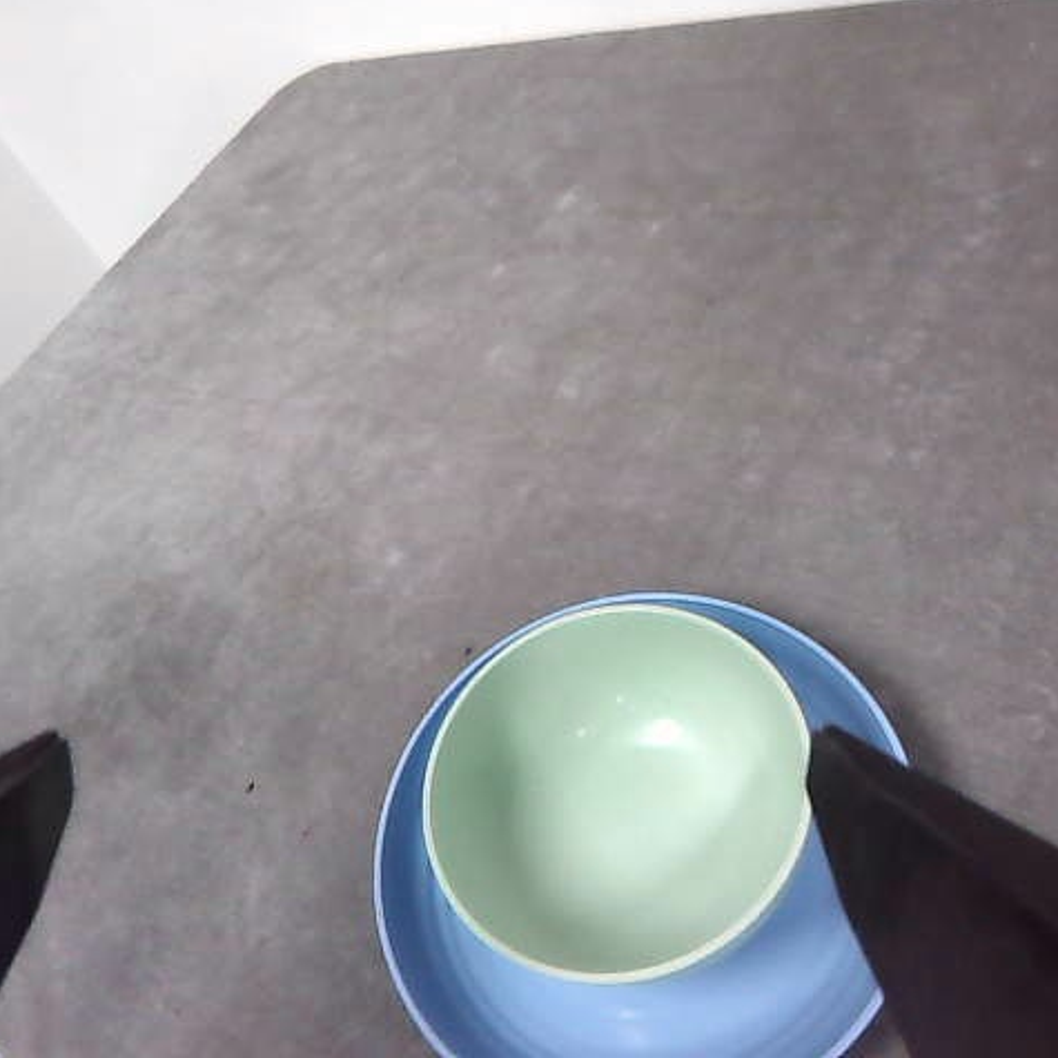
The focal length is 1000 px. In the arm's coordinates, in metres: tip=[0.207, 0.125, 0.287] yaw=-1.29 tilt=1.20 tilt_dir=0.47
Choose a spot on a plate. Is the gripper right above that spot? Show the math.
Plate: pixel (820, 1005)
Where the gripper would land: below the image
Offset right in the image ≈ 0.010 m
Offset up in the image ≈ 0.054 m
Image right, in the arm's axes = (cos(yaw), sin(yaw)) = (cos(-1.29), sin(-1.29)) = (0.277, -0.961)
Image up, in the arm's axes = (-sin(yaw), cos(yaw)) = (0.961, 0.277)
Move = offset right * image right + offset up * image up = 0.010 * (0.277, -0.961) + 0.054 * (0.961, 0.277) = (0.055, 0.005) m
Target = tip + move = (0.207, 0.125) + (0.055, 0.005) = (0.262, 0.130) m
Distance to move = sqrt(0.055^2 + 0.005^2) = 0.055 m
Lined up (within 0.02 m)? 0.055 >= 0.02, so no
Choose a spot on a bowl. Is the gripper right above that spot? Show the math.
Bowl: pixel (618, 787)
Where the gripper would land: below the image
Offset right in the image ≈ -0.043 m
Offset up in the image ≈ 0.140 m
Image right, in the arm's axes = (cos(yaw), sin(yaw)) = (cos(-1.29), sin(-1.29)) = (0.277, -0.961)
Image up, in the arm's axes = (-sin(yaw), cos(yaw)) = (0.961, 0.277)
Move = offset right * image right + offset up * image up = -0.043 * (0.277, -0.961) + 0.140 * (0.961, 0.277) = (0.123, 0.080) m
Target = tip + move = (0.207, 0.125) + (0.123, 0.080) = (0.330, 0.205) m
Distance to move = sqrt(0.123^2 + 0.080^2) = 0.147 m
Lined up (within 0.02 m)? 0.147 >= 0.02, so no
